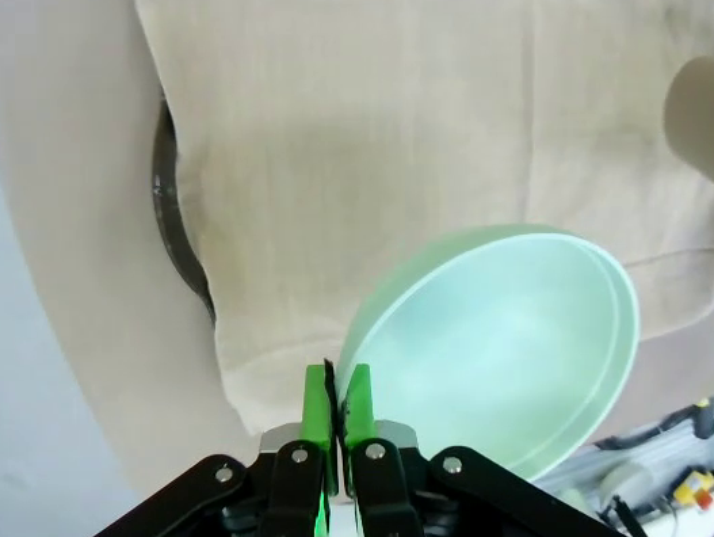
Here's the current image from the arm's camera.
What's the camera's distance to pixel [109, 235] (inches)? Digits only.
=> 10.5
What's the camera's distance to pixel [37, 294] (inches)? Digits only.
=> 10.9
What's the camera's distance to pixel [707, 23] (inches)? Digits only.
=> 9.8
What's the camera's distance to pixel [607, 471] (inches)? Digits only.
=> 29.1
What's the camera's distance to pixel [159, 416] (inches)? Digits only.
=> 13.4
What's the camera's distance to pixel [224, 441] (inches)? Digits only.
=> 14.2
